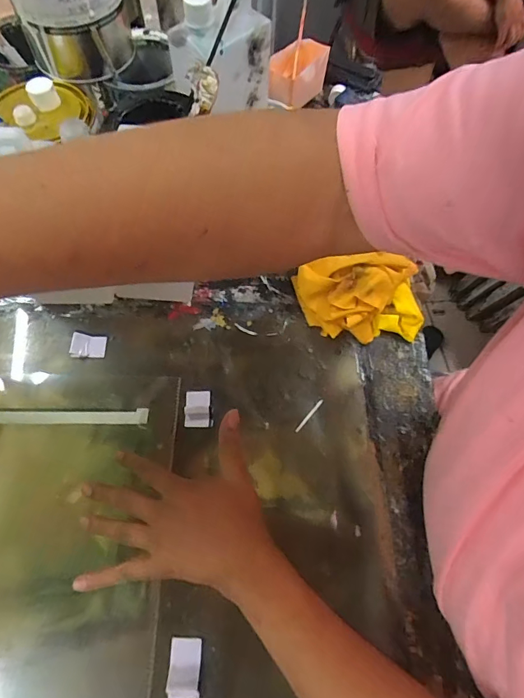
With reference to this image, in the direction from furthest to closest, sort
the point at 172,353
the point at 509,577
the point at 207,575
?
the point at 172,353, the point at 207,575, the point at 509,577

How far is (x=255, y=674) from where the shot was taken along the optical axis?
36.5cm

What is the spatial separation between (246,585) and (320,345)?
0.871 feet

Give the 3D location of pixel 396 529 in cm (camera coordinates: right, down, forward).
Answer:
(13.4, 18.0, 42.3)

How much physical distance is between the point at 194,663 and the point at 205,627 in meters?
0.03

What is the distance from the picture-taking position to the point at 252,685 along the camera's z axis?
1.189 feet

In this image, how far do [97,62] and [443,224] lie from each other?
419mm

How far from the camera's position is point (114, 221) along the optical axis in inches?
6.41

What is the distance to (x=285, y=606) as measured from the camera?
0.34 m

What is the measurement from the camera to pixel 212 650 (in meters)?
0.38

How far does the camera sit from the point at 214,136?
0.640 feet

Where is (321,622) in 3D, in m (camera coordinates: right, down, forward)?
(0.047, 0.218, 0.337)

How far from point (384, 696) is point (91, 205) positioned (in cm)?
36.9

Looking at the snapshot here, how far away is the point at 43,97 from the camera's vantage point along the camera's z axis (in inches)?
15.61

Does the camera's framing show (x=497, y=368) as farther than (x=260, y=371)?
No

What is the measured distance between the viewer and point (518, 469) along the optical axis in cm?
27.0

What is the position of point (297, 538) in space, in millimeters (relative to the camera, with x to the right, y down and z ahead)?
(47, 253, 561)

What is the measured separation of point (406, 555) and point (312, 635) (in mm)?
134

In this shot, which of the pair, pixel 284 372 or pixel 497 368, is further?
pixel 284 372

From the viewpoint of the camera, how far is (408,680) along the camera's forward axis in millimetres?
321

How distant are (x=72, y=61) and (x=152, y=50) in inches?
4.23

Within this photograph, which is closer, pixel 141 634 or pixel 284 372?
pixel 141 634

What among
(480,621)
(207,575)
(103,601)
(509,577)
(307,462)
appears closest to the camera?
(509,577)
